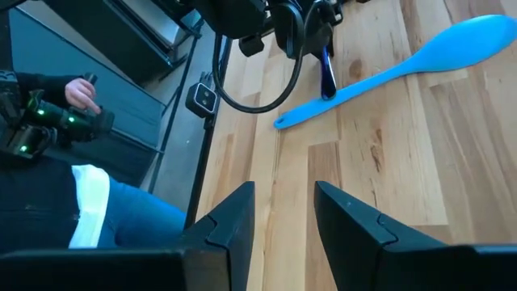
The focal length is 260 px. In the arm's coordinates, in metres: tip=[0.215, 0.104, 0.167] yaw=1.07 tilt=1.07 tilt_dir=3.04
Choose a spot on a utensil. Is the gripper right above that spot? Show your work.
Utensil: at (477, 37)
Going straight down, the gripper lands at: (394, 256)
Offset right in the picture ≈ 0.134 m
Offset up in the picture ≈ 0.195 m
Picture right, in the arm's axes = (cos(yaw), sin(yaw)) = (cos(1.07), sin(1.07)) = (0.480, 0.877)
Picture up, in the arm's axes = (-sin(yaw), cos(yaw)) = (-0.877, 0.480)
Move = offset right × picture right + offset up × picture up = 0.134 × (0.480, 0.877) + 0.195 × (-0.877, 0.480) = (-0.107, 0.211) m
New position = tip + move = (0.215, 0.104) + (-0.107, 0.211) = (0.108, 0.315) m
Distance to move = √((-0.107)² + 0.211²) = 0.237 m
Lined up (within 0.02 m)? 0.237 ≥ 0.02, so no
